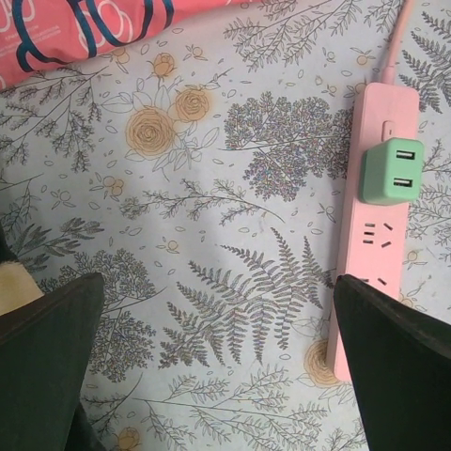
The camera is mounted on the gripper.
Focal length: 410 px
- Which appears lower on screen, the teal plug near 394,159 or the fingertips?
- In the image, the fingertips appear lower than the teal plug near 394,159.
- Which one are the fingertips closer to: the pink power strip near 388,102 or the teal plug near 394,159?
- Should be the teal plug.
